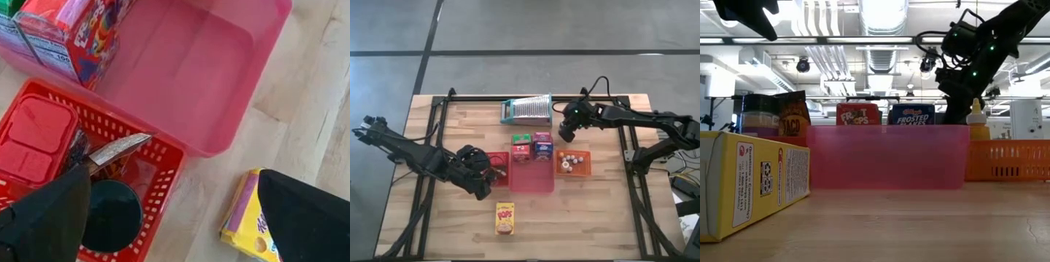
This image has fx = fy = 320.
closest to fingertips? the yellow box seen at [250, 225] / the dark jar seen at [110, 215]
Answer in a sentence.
In the comparison of the yellow box seen at [250, 225] and the dark jar seen at [110, 215], the gripper's nearest is the dark jar.
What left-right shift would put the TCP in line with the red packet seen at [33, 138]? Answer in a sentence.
Seen from the wrist camera, the red packet seen at [33, 138] is offset from the fingertips by 9.2 cm to the left.
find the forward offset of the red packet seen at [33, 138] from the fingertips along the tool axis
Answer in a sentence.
The gripper's remaining advance to be level with the red packet seen at [33, 138] is 11.3 cm.
